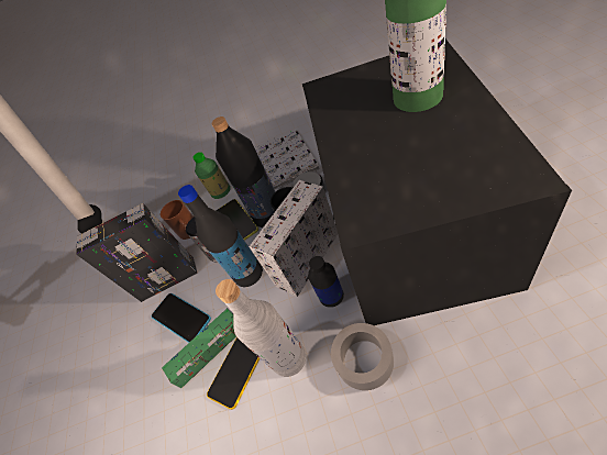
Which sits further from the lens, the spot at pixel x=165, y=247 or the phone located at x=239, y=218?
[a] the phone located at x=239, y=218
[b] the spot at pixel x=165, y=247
a

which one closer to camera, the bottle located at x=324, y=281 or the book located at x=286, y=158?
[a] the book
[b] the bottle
b

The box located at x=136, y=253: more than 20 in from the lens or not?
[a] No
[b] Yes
b

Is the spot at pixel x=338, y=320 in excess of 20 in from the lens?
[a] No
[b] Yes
b

